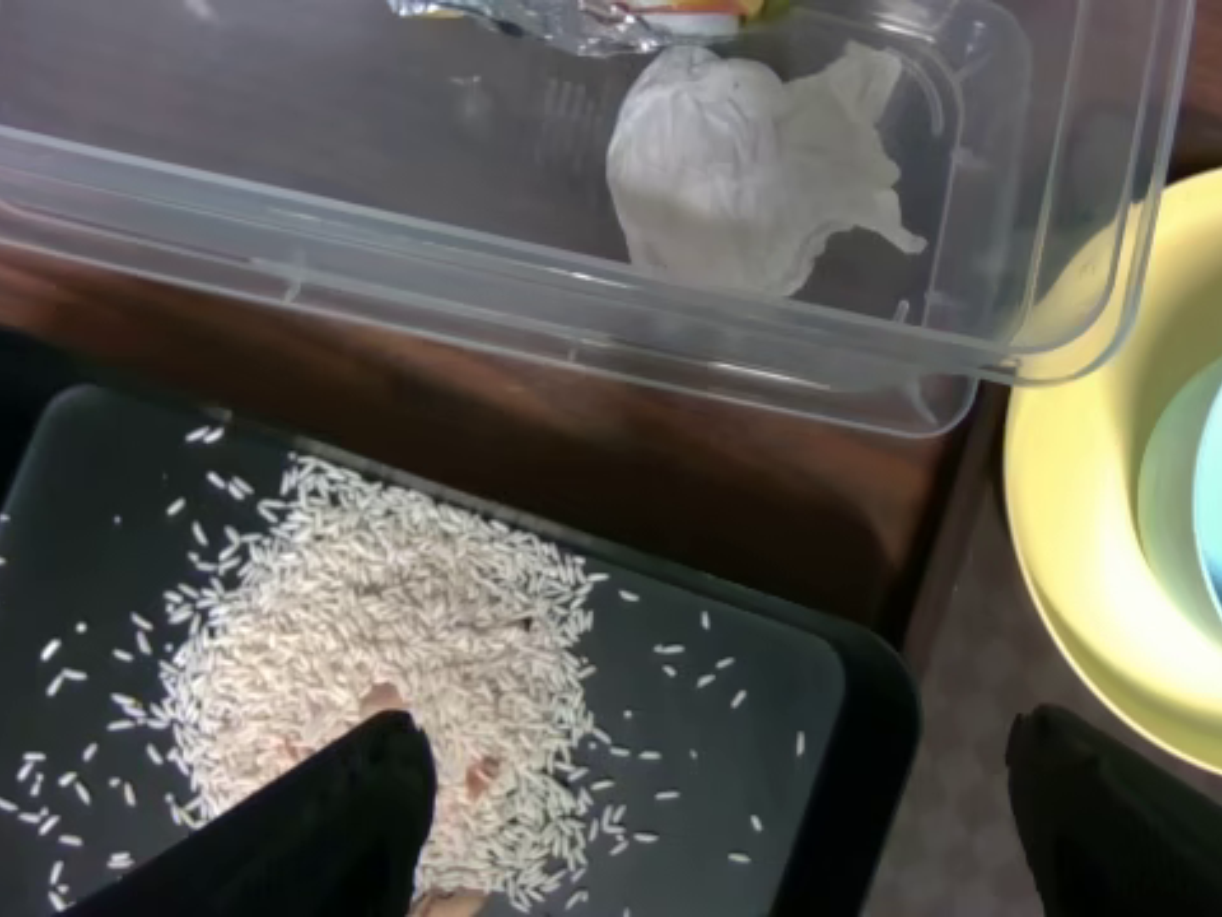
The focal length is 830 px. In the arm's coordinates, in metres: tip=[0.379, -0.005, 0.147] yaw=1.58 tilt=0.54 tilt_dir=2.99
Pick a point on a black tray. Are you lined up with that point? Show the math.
Black tray: pixel (8, 411)
Spot straight below the gripper: (660, 613)
Error right in the image ≈ -0.183 m
Error up in the image ≈ 0.057 m
Image right, in the arm's axes = (cos(yaw), sin(yaw)) = (cos(1.58), sin(1.58)) = (-0.009, 1.000)
Image up, in the arm's axes = (-sin(yaw), cos(yaw)) = (-1.000, -0.009)
Move = error right × image right + error up × image up = -0.183 × (-0.009, 1.000) + 0.057 × (-1.000, -0.009) = (-0.055, -0.184) m
Target = tip + move = (0.379, -0.005) + (-0.055, -0.184) = (0.324, -0.189) m
Length of the move = √((-0.055)² + (-0.184)²) = 0.192 m
Lined up (within 0.02 m)? 0.192 ≥ 0.02, so no
